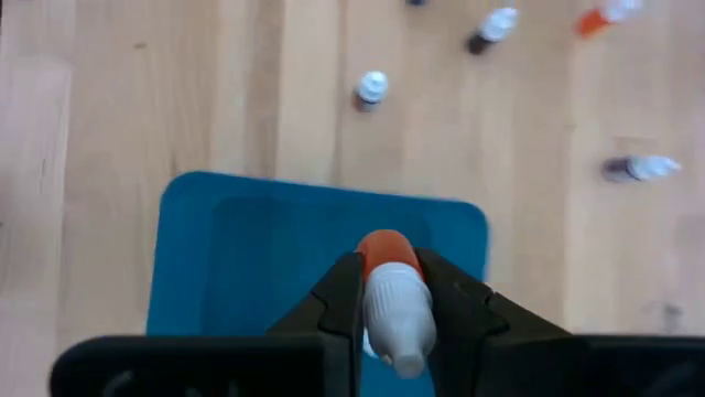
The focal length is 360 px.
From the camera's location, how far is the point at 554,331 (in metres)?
0.060

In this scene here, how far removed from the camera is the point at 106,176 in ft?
0.789

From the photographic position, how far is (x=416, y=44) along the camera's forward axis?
275mm

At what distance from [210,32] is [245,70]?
0.035 meters

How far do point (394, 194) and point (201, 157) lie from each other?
0.465 feet

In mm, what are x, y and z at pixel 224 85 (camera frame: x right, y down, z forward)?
(-93, -82, 253)

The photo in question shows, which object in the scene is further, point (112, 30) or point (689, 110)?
point (689, 110)

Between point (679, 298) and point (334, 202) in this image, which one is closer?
point (334, 202)

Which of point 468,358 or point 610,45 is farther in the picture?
point 610,45

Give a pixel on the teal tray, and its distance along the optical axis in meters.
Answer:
(220, 254), 0.248 meters

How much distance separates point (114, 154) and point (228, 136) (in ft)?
0.253

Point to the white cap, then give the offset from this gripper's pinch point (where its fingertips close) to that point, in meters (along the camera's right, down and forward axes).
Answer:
(393, 323), offset (-0.002, 0.007, -0.036)

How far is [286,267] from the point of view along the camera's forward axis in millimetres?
255

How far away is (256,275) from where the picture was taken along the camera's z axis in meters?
0.251

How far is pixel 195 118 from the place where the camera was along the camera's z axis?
0.819ft

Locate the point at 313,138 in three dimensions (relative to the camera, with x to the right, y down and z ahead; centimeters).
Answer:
(-3.0, -4.5, 26.2)

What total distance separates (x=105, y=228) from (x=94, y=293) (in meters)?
0.044

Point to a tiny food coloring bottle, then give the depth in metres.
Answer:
(388, 289), 0.079 metres

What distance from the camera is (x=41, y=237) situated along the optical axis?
23.4cm

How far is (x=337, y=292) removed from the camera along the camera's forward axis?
0.073 m
